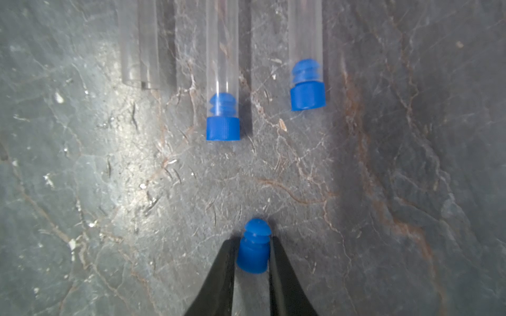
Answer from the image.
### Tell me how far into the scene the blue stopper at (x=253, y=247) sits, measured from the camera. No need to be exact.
That's 9 cm.

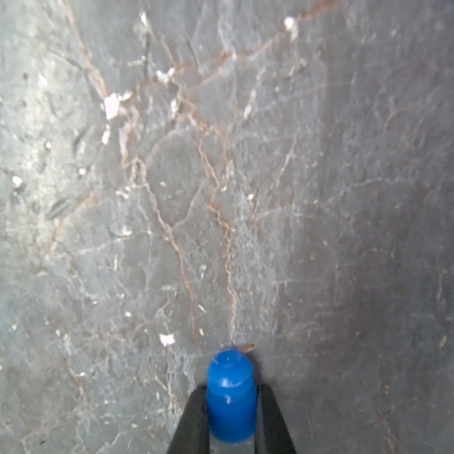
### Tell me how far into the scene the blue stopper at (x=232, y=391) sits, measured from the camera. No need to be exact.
That's 9 cm.

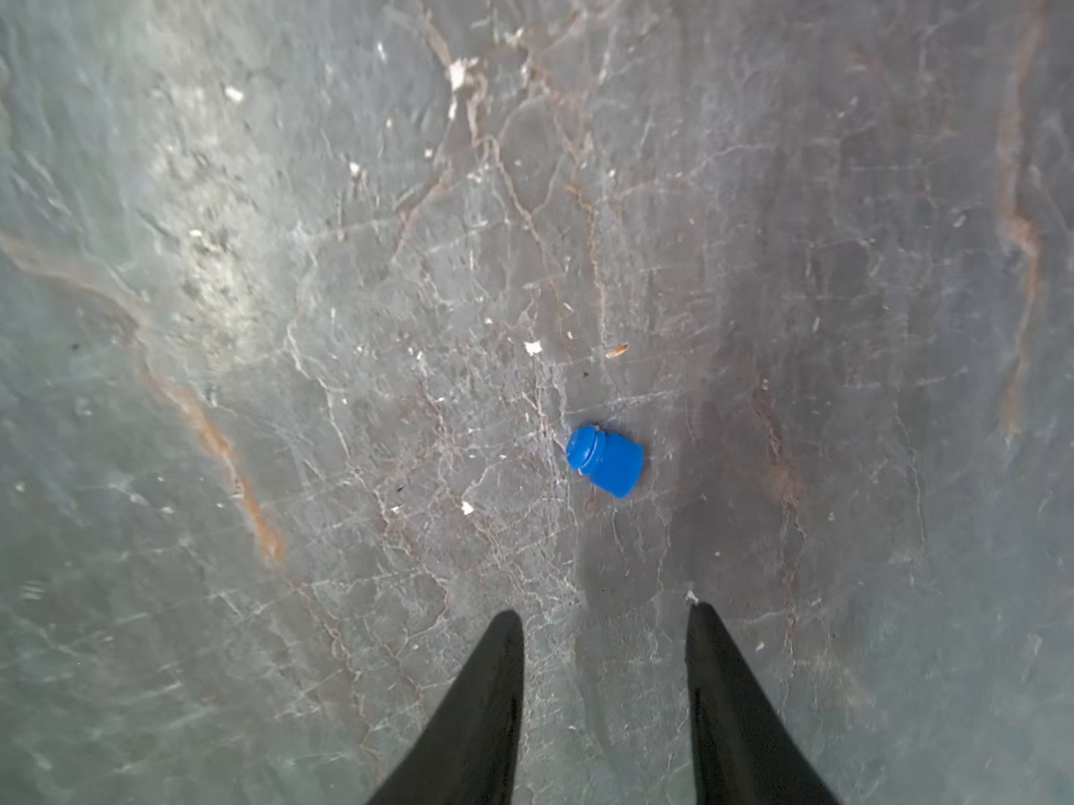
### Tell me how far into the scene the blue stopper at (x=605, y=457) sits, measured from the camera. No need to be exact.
That's 14 cm.

